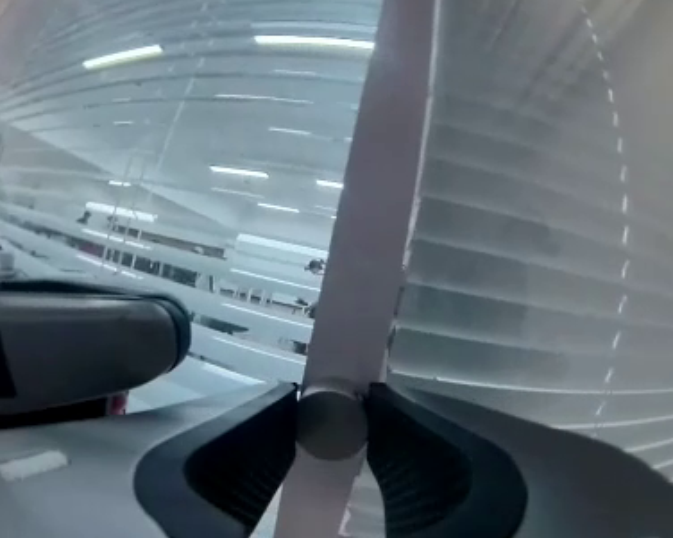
### Estimate the distance that separates pixel x=525, y=258 and pixel x=460, y=195.
1: 3.2 cm
2: 5.2 cm
2

### Is pixel x=256, y=145 out past 7 cm from the camera?
1: No
2: Yes
2

### Please determine whether pixel x=383, y=302 is closer to the camera than pixel x=568, y=263.
1: Yes
2: No
1

### What's the distance from my viewpoint to pixel x=460, y=195?
1: 26.5 cm
2: 13.7 cm
2

### pixel x=417, y=131 further from lens than pixel x=525, y=258
1: No
2: Yes
1

### How far into the scene is pixel x=369, y=429, counting from the camera?
1: 2.4 cm
2: 10.0 cm
3: 4.9 cm
4: 20.7 cm
2

